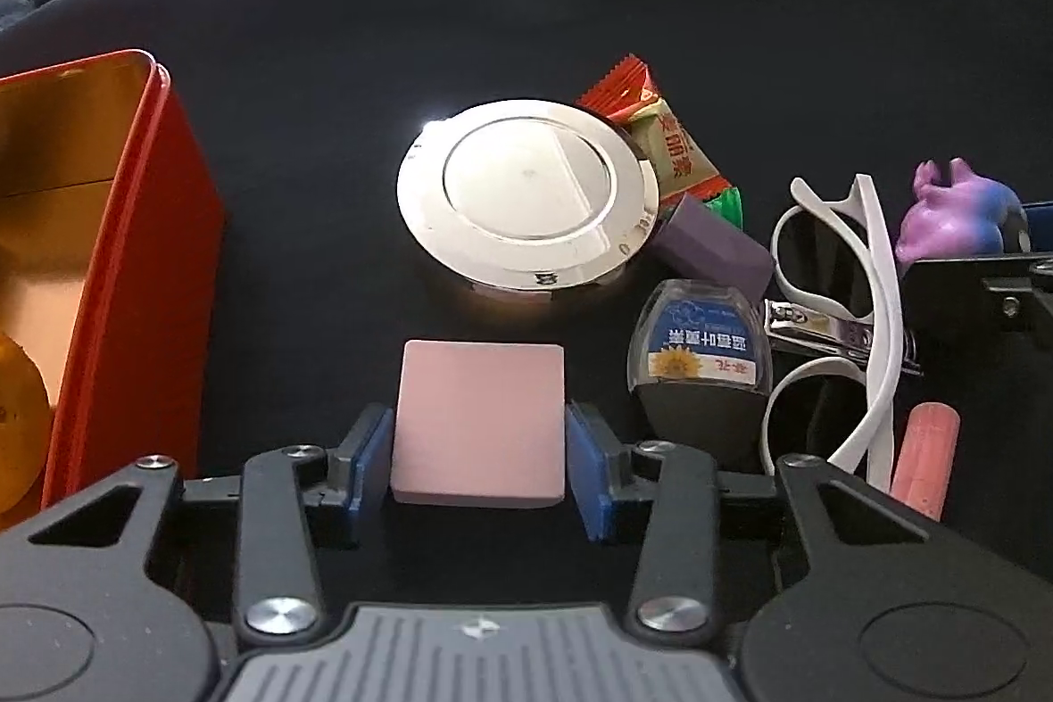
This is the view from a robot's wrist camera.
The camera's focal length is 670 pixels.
Of the pink square block seen at (479, 424) and the dark-clothed counter seen at (665, 4), nearest the camera position is the pink square block.
A gripper closing on the silver round lid seen at (531, 210) needs an opening of about 7.4 centimetres.
From the camera's viewpoint, the closer of the red tin seen at (147, 290) and the silver round lid seen at (531, 210) is the red tin.
